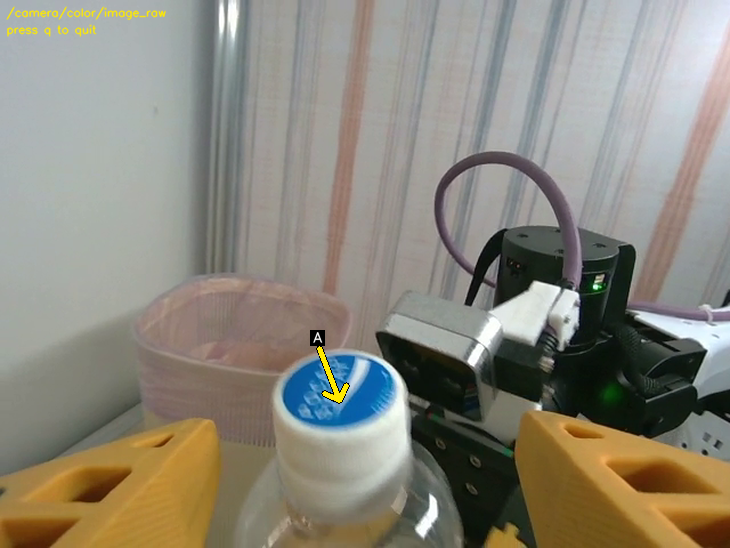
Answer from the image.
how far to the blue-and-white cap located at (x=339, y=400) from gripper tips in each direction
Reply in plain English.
Estimate: 0.5 cm to the left, 1.3 cm up and 0.4 cm back.
